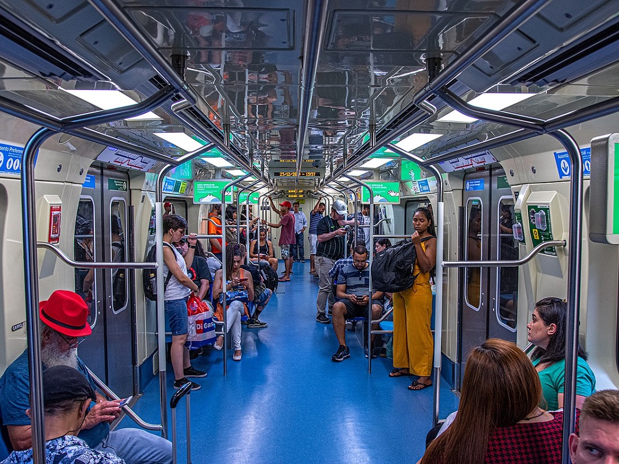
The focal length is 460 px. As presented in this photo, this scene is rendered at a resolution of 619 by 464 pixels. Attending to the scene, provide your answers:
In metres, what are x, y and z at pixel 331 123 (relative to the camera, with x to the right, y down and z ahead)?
(0.19, -0.92, 3.92)

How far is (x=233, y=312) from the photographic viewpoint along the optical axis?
6.39m

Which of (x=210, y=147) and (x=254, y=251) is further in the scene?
(x=254, y=251)

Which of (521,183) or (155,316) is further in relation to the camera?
(155,316)

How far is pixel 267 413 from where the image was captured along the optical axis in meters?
4.63

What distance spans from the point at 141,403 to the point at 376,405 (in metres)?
2.54

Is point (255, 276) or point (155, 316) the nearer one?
point (155, 316)

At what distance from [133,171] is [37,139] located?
428 centimetres

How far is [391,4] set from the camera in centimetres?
157

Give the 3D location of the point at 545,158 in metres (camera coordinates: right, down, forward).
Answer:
(1.84, -0.57, 3.56)

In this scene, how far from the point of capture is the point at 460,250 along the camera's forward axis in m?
5.97

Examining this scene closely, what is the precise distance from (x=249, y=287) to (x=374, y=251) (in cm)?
206

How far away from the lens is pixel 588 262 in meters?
3.16

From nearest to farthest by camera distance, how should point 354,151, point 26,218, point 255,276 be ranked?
1. point 26,218
2. point 354,151
3. point 255,276

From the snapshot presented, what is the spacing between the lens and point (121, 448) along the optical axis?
286 centimetres

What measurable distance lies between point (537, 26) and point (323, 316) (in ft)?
23.9

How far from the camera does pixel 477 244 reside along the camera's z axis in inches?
222

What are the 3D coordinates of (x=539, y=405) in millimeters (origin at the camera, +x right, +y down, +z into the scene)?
(1040, 784, 2065)

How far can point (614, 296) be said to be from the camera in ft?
10.3

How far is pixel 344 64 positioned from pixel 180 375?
3728mm

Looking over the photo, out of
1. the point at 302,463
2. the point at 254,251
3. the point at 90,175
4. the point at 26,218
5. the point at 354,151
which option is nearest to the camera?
the point at 26,218

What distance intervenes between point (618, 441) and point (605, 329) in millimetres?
2055

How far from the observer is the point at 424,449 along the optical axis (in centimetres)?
391
